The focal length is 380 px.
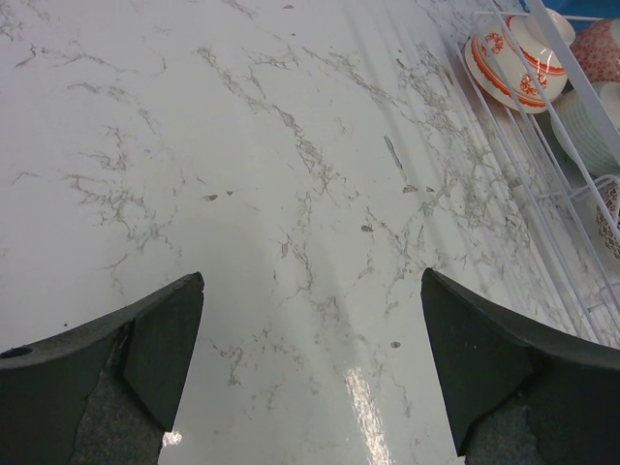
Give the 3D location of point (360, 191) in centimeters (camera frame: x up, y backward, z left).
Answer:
(3.6, -32.7, -3.9)

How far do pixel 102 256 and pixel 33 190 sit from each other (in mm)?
66

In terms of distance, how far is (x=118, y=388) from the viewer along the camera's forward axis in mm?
85

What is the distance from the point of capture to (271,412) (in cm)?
24.5

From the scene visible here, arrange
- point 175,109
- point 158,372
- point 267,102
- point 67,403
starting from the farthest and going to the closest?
1. point 267,102
2. point 175,109
3. point 158,372
4. point 67,403

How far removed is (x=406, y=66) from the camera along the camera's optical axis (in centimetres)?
40.2

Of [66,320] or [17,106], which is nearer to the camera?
[66,320]

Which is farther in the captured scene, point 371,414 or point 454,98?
point 454,98

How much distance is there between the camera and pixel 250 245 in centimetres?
28.2

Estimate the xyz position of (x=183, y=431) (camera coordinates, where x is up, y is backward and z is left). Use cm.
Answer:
(-12.0, -22.8, 8.0)

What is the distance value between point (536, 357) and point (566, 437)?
0.045 feet

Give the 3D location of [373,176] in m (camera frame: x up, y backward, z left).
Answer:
(0.050, -0.336, -0.051)

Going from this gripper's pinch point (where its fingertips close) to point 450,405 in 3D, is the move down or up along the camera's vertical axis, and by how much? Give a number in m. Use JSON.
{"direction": "down", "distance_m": 0.036}

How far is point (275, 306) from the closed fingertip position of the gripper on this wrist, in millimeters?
129

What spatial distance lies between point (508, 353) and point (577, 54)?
0.477m

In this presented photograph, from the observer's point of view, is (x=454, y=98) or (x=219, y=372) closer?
(x=219, y=372)

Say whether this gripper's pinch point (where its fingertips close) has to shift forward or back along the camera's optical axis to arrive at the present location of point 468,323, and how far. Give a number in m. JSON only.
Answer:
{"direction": "back", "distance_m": 0.045}

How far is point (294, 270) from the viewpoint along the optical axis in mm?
285

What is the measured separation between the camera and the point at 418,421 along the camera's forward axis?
268 mm

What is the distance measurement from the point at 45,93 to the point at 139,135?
2.92 inches

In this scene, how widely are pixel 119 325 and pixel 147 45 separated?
31.2 centimetres

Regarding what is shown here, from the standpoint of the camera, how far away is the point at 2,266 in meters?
0.233

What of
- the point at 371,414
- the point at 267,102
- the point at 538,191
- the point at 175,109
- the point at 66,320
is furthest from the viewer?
the point at 538,191

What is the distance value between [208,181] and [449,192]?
216 mm

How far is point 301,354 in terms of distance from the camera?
26.4 cm

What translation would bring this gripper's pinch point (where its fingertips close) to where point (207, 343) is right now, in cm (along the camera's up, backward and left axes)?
(-5.4, -10.1, 6.9)

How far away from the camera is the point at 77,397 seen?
71mm
